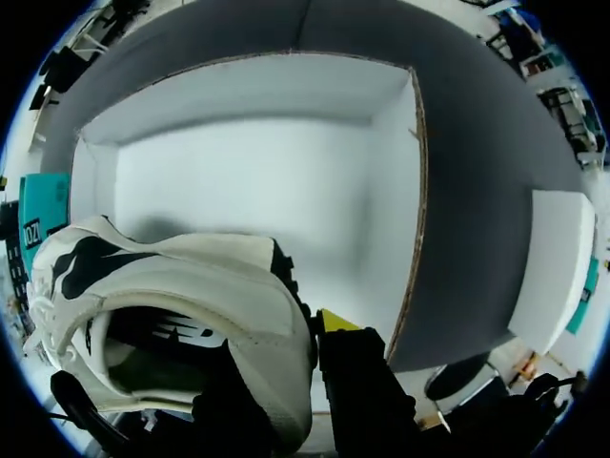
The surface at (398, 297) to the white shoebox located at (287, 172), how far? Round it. roughly 16cm
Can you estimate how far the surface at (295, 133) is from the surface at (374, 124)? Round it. roughly 8cm
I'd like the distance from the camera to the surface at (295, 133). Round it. roughly 19cm
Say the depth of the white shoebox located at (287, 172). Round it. roughly 20cm
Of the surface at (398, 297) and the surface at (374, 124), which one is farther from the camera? the surface at (374, 124)
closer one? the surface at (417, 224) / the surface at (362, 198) the surface at (417, 224)
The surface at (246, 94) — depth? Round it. roughly 14cm
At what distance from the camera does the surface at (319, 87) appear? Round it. roughly 13cm
